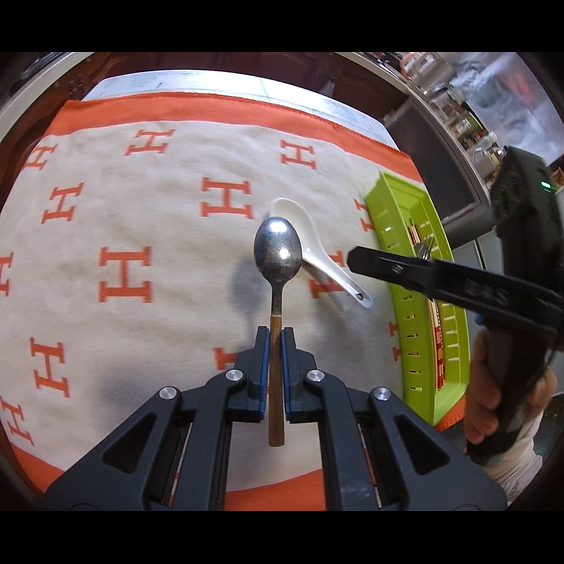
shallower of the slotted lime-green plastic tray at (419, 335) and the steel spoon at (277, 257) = steel spoon
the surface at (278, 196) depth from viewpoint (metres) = 0.199
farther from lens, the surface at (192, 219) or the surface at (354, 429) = surface at (192, 219)
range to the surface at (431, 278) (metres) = 0.094
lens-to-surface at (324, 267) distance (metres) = 0.181
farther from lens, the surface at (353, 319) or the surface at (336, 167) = surface at (336, 167)
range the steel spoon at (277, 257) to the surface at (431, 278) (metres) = 0.089
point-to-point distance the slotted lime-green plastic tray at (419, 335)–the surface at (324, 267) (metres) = 0.122
